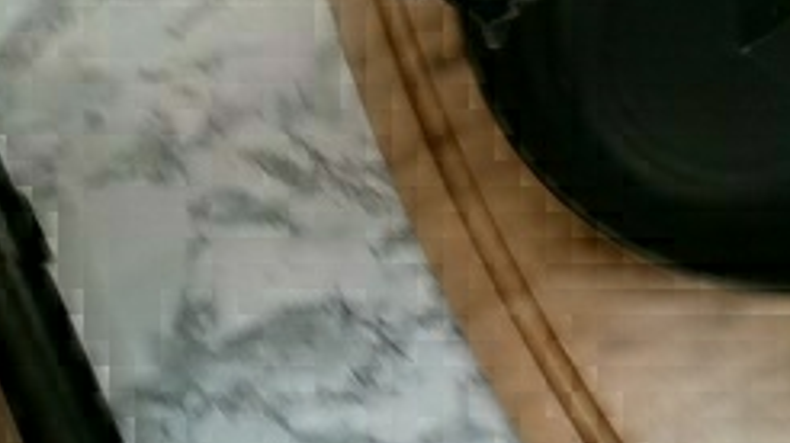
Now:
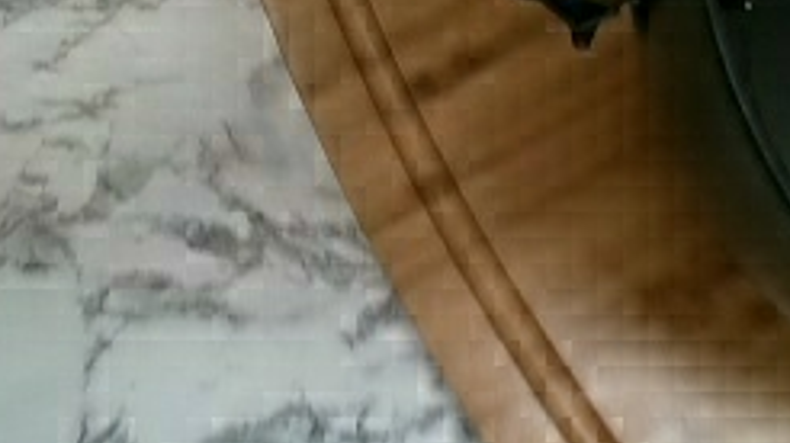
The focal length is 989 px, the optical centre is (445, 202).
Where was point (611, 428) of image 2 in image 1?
[557, 333]
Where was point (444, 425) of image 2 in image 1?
[439, 323]
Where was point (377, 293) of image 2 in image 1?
[397, 220]
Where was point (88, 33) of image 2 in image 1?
[206, 10]
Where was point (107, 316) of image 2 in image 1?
[207, 220]
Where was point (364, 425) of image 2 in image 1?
[380, 316]
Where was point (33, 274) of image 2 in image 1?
[158, 184]
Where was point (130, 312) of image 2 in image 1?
[222, 219]
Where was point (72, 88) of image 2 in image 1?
[192, 50]
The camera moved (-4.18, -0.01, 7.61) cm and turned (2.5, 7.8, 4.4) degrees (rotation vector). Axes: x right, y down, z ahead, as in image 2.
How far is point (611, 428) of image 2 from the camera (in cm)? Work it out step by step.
In image 1: (557, 333)
Lens distortion: small
Corrected for the turn = (557, 333) rotated by (-2.5, -7.8, -4.4) degrees = (434, 372)
Parallax in x = 434 - 611 = -177 px
Pixels from centre = 434 - 445 = -11 px
Depth = (focal length * move right - pixels from centre * move ahead) / parallax = (989 * (-4.18) - (-11) * 7.61) / (-177) = (-4134.02 - (-83.71)) / (-177) = -4050.31 / (-177) = 22.9 cm
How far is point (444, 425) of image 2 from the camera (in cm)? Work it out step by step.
In image 1: (439, 323)
Lens distortion: small
Corrected for the turn = (439, 323) rotated by (-2.5, -7.8, -4.4) degrees = (314, 374)
Parallax in x = 314 - 444 = -130 px
Pixels from centre = 314 - 445 = -131 px
Depth = (focal length * move right - pixels from centre * move ahead) / parallax = (989 * (-4.18) - (-131) * 7.61) / (-130) = (-4134.02 - (-996.91)) / (-130) = -3137.11 / (-130) = 24.1 cm
